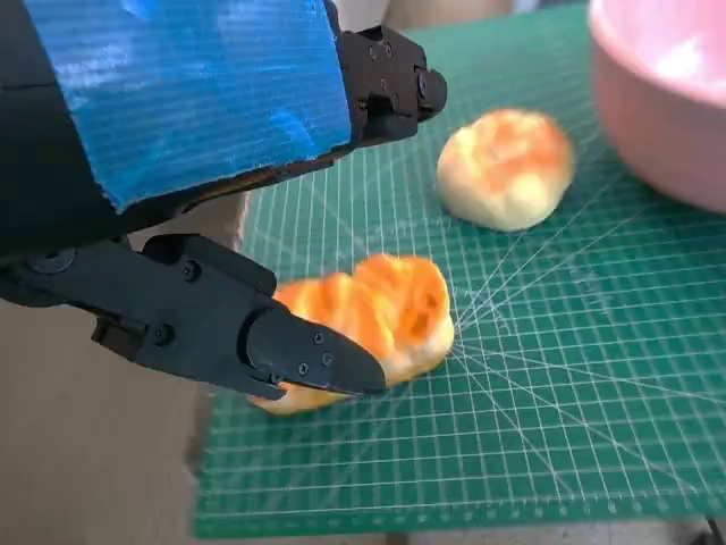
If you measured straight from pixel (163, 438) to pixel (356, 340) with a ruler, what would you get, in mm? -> 121 mm.
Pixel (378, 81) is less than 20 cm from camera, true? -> Yes.
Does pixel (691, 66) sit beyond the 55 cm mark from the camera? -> No.
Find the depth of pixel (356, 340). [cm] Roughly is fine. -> 20 cm.
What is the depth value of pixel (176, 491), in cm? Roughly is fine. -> 21 cm.
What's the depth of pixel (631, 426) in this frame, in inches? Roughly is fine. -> 8 in.
